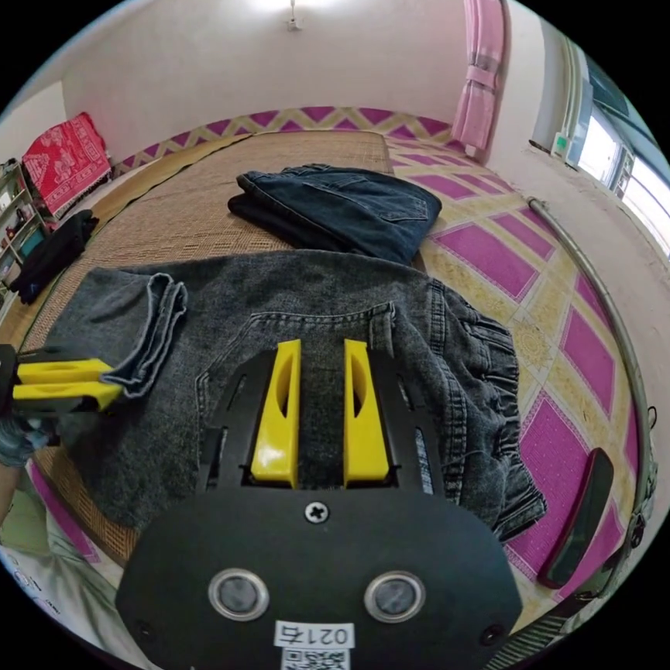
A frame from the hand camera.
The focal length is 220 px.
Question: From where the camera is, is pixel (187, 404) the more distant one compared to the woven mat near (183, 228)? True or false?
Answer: False.

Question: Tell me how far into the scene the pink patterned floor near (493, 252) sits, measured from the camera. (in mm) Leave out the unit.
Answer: 335

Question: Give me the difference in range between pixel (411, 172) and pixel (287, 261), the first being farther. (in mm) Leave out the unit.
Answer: 358

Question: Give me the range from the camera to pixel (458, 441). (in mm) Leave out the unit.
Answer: 131

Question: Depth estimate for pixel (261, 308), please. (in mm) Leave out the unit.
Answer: 222

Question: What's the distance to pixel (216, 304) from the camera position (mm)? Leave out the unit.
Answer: 224

